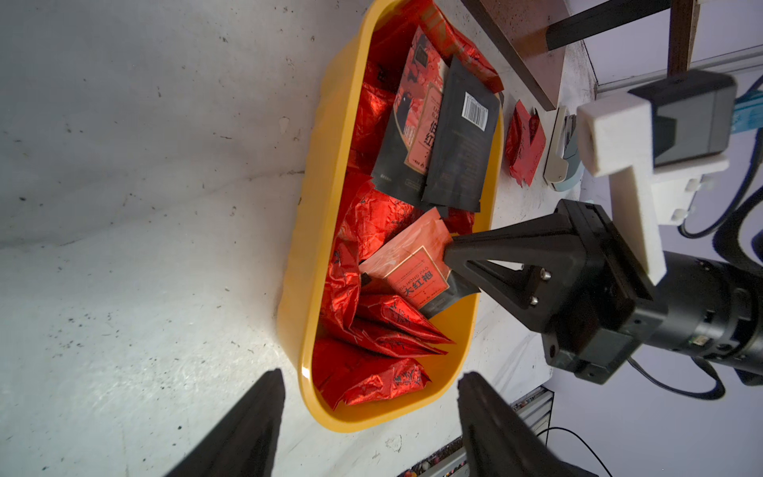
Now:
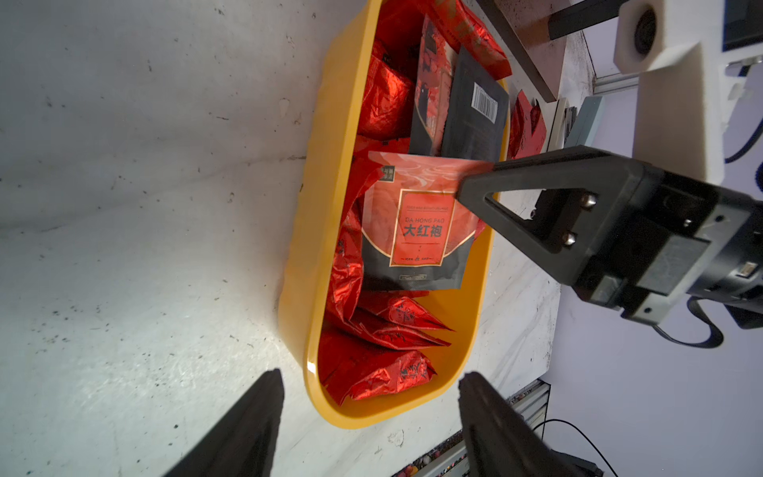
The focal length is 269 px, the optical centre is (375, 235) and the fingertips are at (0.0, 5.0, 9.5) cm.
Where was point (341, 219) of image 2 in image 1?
[336, 230]
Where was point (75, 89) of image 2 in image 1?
[91, 116]
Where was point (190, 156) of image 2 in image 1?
[195, 174]
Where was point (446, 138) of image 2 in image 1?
[436, 148]
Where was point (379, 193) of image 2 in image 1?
[372, 204]
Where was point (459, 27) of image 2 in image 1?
[450, 48]
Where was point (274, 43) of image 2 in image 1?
[274, 66]
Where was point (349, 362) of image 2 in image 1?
[344, 368]
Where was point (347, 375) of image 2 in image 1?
[341, 380]
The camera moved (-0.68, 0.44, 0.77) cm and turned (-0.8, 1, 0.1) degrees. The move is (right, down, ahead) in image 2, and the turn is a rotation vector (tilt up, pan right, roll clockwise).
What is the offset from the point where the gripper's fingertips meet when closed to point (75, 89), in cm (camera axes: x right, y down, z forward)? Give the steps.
In image 1: (91, 116)
Lens distortion: small
With the camera's turn undone = (91, 116) rotated by (0.8, -1, -0.1) degrees = (79, 110)
Disparity in y = 110 - 89 = 21 px
Pixels from centre = 110 - 235 = -125 px
Depth = (focal length * move down - pixels from centre * move ahead) / disparity = (269 * 0.44 - (-125) * 0.77) / 21 = (118.36 - (-96.25)) / 21 = 214.61 / 21 = 10.2 cm
Right of the camera ≈ -11.5 cm
Down from the camera ≈ -5.2 cm
From the fingertips = (right, down, depth) - fingertips = (-11.5, -5.2, 10.2) - (0.0, 5.0, 9.5) = (-11.5, -10.2, 0.7) cm
Between the fingers? no
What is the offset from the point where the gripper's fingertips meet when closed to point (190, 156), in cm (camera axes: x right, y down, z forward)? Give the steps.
In image 1: (195, 174)
Lens distortion: small, but non-square pixels can throw off triangulation
Estimated depth ≈ 13.7 cm
Right of the camera ≈ -9.5 cm
Down from the camera ≈ -3.8 cm
From the fingertips = (right, down, depth) - fingertips = (-9.5, -3.8, 13.7) - (0.0, 5.0, 9.5) = (-9.5, -8.8, 4.2) cm
Between the fingers? no
